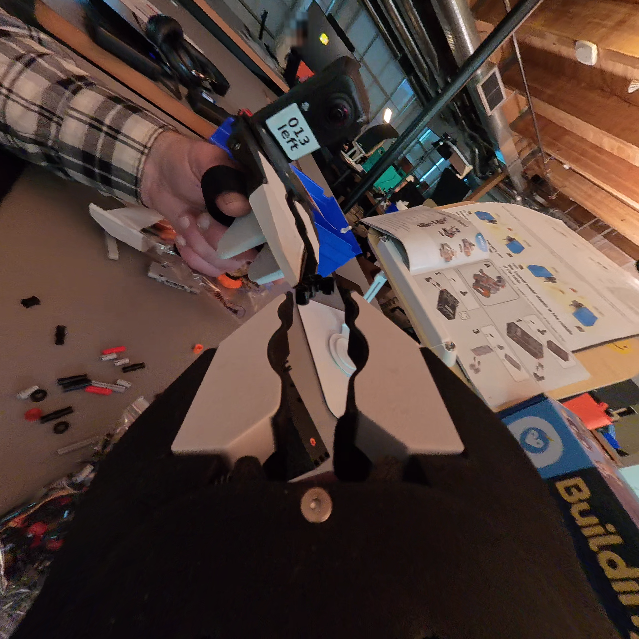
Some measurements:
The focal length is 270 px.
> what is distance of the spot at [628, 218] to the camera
The camera is 4834 millimeters from the spot at [628, 218].
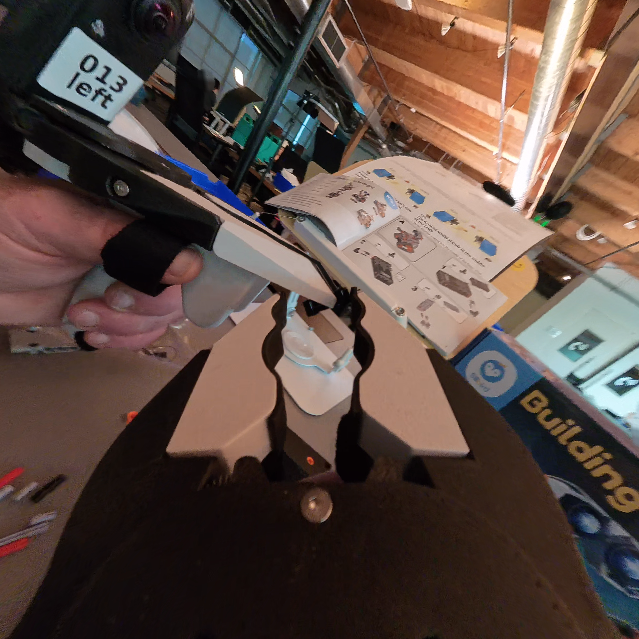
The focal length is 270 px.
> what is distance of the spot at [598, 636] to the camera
The camera is 39 millimeters from the spot at [598, 636].
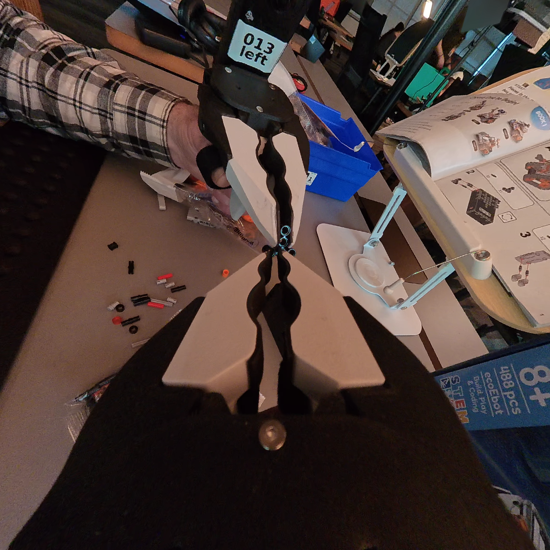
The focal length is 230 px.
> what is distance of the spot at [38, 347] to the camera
The camera is 195 millimeters from the spot at [38, 347].
